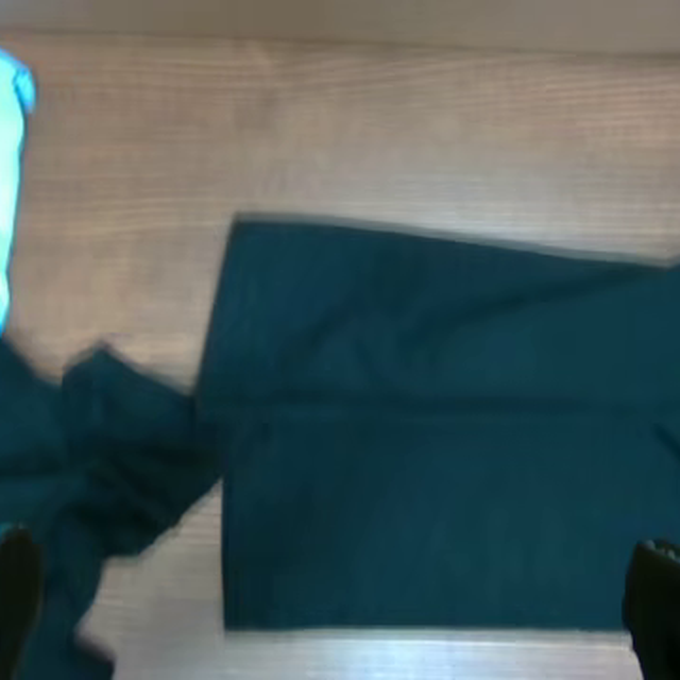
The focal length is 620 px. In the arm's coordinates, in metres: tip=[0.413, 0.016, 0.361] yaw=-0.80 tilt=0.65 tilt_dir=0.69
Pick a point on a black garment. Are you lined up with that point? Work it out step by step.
Black garment: pixel (499, 412)
Spot straight below the gripper: (304, 481)
Offset right in the image ≈ 0.146 m
Offset up in the image ≈ 0.051 m
Image right, in the arm's axes = (cos(yaw), sin(yaw)) = (cos(-0.80), sin(-0.80)) = (0.697, -0.717)
Image up, in the arm's axes = (-sin(yaw), cos(yaw)) = (0.717, 0.697)
Move = offset right × image right + offset up × image up = 0.146 × (0.697, -0.717) + 0.051 × (0.717, 0.697) = (0.138, -0.069) m
Goal = tip + move = (0.413, 0.016) + (0.138, -0.069) = (0.551, -0.053) m
Distance to move = √(0.138² + (-0.069)²) = 0.154 m
Lined up (within 0.02 m)? 0.154 ≥ 0.02, so no
